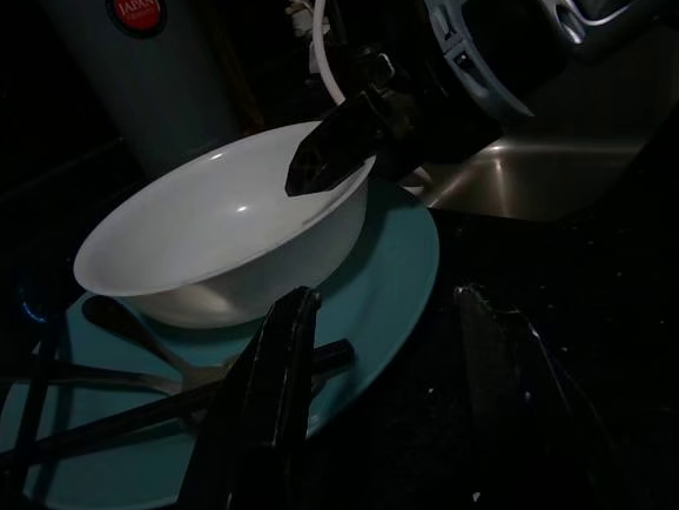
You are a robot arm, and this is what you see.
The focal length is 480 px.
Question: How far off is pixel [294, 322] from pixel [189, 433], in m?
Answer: 0.112 m

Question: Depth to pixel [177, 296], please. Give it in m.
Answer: 0.180 m

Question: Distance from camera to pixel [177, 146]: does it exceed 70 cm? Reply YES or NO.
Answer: NO

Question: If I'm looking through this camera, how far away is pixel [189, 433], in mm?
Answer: 177 mm

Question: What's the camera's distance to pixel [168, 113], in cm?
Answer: 42.6 cm

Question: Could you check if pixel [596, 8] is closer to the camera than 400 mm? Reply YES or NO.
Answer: YES

